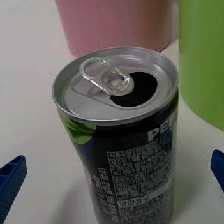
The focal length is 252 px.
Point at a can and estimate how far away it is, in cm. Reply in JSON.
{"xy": [123, 138], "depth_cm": 8.9}
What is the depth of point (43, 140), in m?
0.222
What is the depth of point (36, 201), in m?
0.176
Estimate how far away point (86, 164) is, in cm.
10.7
